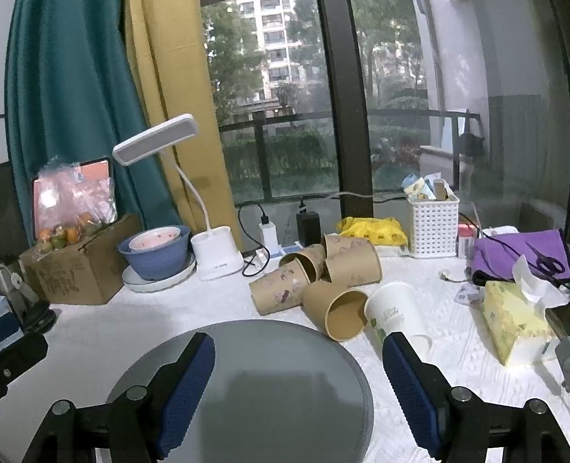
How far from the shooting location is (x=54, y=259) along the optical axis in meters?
0.475

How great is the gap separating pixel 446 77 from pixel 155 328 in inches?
39.84

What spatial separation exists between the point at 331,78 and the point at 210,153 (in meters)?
0.378

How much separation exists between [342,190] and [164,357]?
1.877 ft

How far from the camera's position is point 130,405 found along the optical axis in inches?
2.37

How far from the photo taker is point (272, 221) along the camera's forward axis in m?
0.639

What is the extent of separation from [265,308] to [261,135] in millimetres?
537

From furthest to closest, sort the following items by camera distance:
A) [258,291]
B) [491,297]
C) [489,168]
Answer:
[489,168] > [258,291] > [491,297]

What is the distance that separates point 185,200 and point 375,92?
590 mm

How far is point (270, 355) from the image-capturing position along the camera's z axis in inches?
13.64

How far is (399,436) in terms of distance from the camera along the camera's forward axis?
0.202 m

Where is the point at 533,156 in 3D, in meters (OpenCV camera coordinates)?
(0.938, -0.319, 0.753)

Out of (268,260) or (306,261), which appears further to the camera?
(268,260)

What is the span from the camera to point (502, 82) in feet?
2.244

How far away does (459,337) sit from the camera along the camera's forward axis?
1.021 ft

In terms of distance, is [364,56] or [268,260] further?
[364,56]

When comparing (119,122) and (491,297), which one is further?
(119,122)

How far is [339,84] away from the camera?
66.0cm

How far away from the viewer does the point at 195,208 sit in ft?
2.145

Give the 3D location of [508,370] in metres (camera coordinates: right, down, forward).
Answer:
(0.266, 0.159, 0.230)

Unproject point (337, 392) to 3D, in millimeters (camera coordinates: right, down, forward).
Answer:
(57, 174, 272)

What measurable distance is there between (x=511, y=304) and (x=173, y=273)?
0.630 metres

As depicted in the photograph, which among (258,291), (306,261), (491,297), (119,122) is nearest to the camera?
(491,297)
